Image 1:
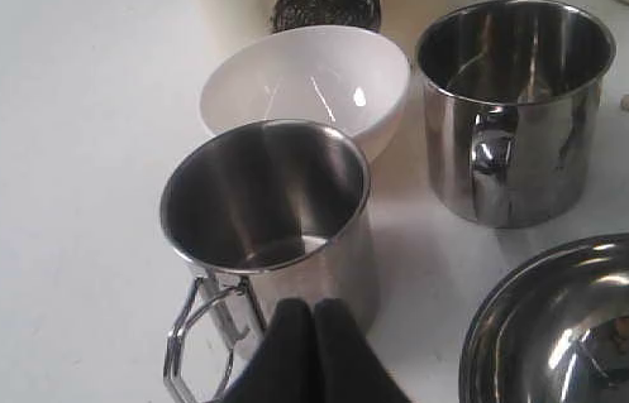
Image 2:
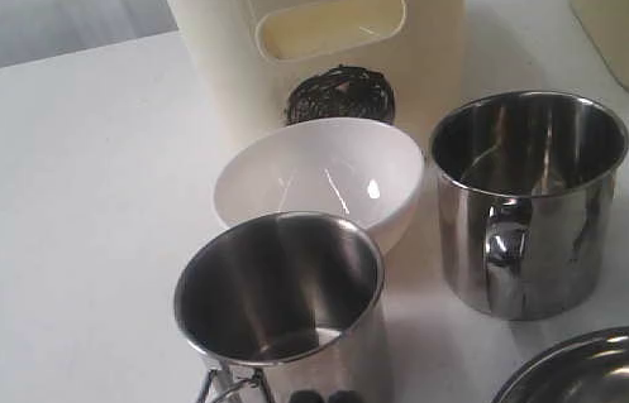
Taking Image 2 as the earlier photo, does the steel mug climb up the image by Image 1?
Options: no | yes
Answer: yes
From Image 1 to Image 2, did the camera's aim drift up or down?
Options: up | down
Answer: up
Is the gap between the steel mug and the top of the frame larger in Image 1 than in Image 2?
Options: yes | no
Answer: no
